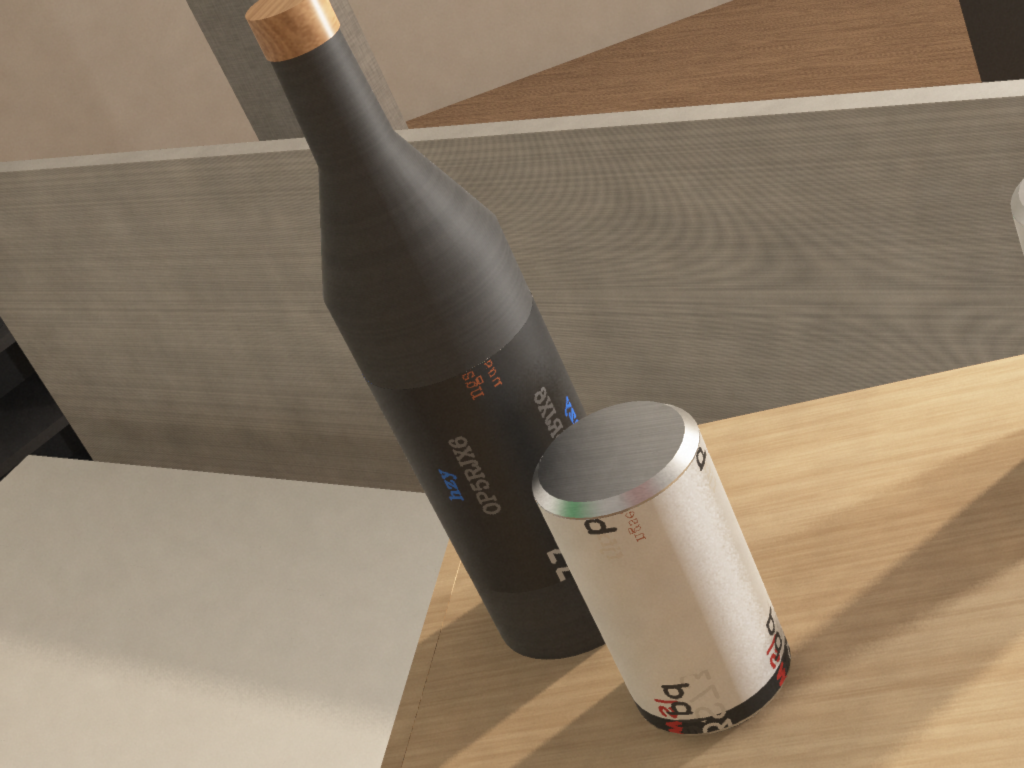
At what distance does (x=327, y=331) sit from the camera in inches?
63.32

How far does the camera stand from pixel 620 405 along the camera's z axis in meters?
0.673

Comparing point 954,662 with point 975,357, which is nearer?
point 954,662

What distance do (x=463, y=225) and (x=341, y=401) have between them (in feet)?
3.318

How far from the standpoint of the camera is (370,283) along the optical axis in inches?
26.24

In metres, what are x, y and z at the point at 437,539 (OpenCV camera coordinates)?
(-0.063, 0.132, 1.498)

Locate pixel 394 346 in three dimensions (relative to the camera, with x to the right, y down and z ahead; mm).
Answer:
(-45, -14, 676)

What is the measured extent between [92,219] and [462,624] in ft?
3.297

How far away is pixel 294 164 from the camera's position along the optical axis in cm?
147.8

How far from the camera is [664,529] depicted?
2.073 ft

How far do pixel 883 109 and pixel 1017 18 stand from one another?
1.802 m

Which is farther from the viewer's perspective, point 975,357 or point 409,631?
point 409,631

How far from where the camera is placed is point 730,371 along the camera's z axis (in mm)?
1358

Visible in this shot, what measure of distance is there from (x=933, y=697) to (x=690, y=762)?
96 millimetres

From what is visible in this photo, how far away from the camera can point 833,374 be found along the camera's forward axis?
4.268 ft

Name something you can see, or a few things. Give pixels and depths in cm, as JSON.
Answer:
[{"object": "can", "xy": [663, 566], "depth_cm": 63.9}]

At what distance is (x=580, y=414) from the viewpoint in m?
0.729

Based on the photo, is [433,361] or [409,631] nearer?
[433,361]
